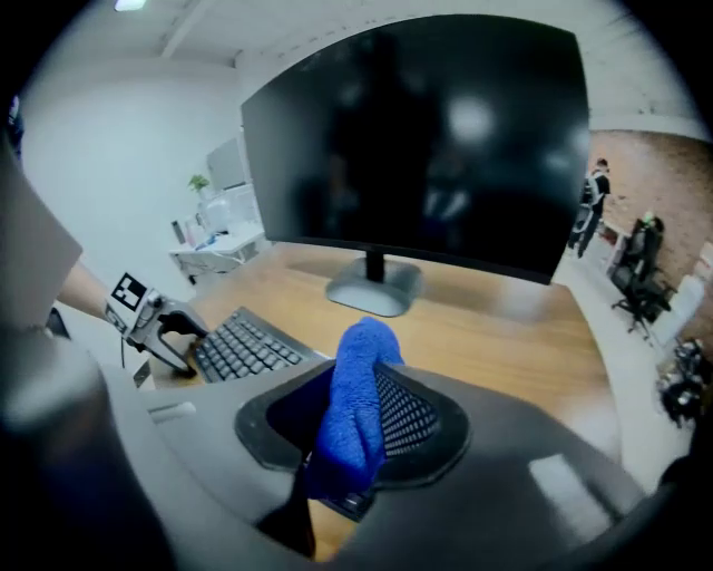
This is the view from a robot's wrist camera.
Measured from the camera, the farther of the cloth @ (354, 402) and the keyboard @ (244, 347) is the keyboard.
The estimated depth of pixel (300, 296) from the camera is 35.8 centimeters.
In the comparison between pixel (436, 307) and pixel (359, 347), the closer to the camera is pixel (359, 347).
